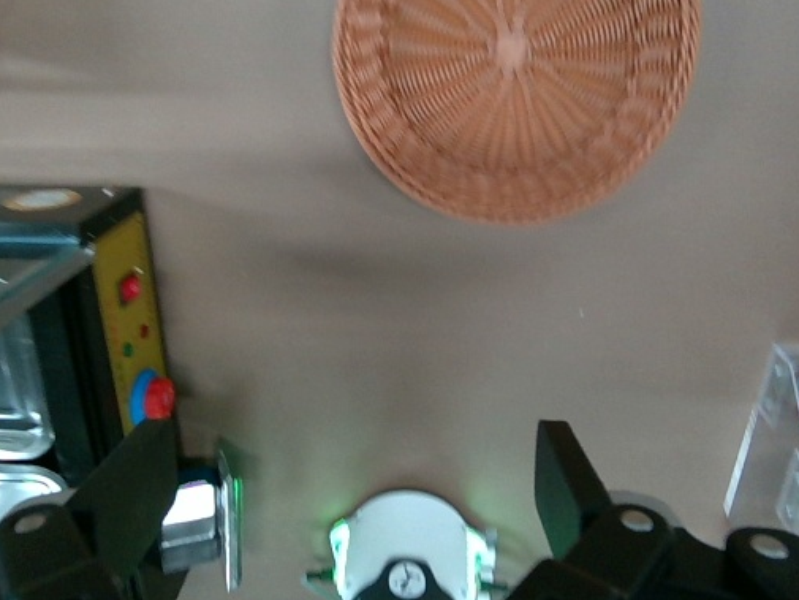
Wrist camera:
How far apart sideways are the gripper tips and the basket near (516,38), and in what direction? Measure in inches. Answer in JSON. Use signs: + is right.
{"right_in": 4.4}
